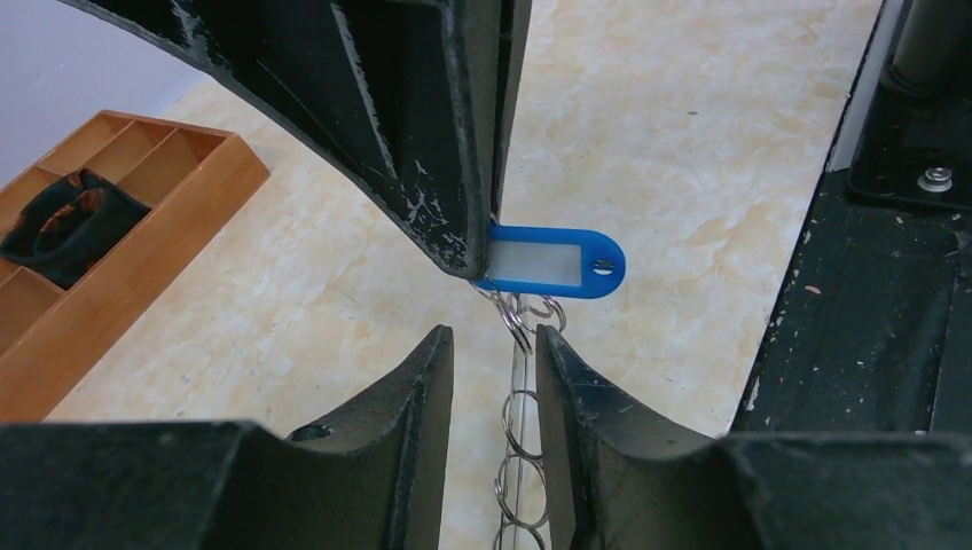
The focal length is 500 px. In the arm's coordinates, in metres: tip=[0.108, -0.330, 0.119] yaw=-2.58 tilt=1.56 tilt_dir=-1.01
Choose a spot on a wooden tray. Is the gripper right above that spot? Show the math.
Wooden tray: at (170, 149)
Going straight down, the gripper lands at: (561, 458)
Error right in the picture ~ -0.326 m
Error up in the picture ~ 0.296 m
Picture right, in the arm's axes = (cos(yaw), sin(yaw)) = (cos(-2.58), sin(-2.58)) = (-0.846, -0.533)
Picture up, in the arm's axes = (-sin(yaw), cos(yaw)) = (0.533, -0.846)
Move = error right * picture right + error up * picture up = -0.326 * (-0.846, -0.533) + 0.296 * (0.533, -0.846) = (0.434, -0.077) m
Goal = tip + move = (0.108, -0.330) + (0.434, -0.077) = (0.542, -0.407) m
Length of the move = sqrt(0.434**2 + (-0.077)**2) = 0.441 m
Lined up (within 0.02 m)? 0.441 >= 0.02, so no
